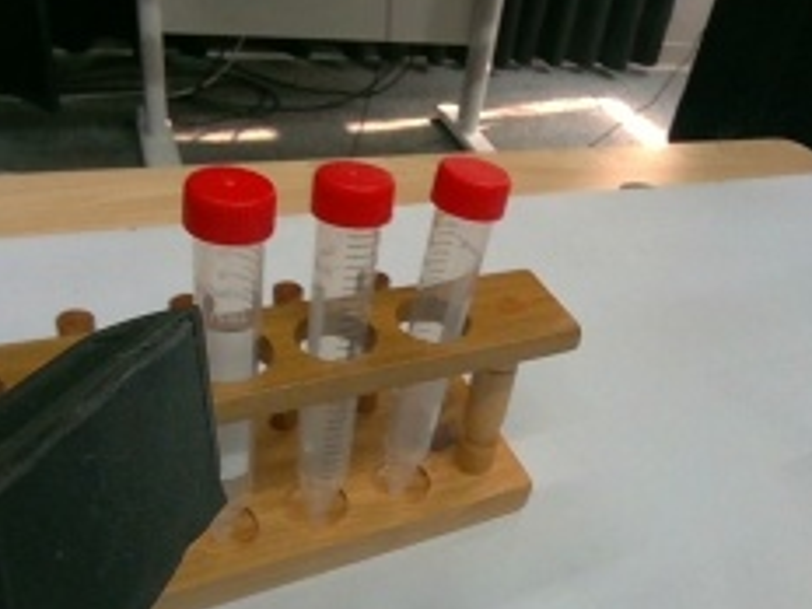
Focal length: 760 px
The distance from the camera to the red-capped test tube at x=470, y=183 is 8.0 inches.
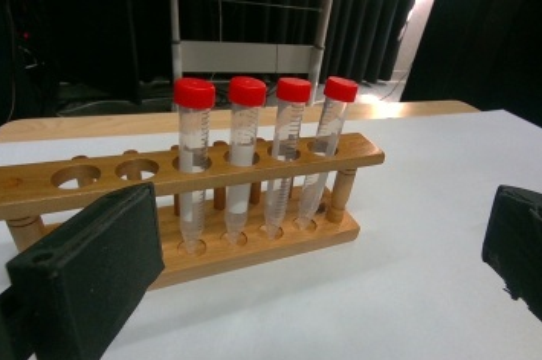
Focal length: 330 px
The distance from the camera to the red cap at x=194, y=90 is 6.6 inches.
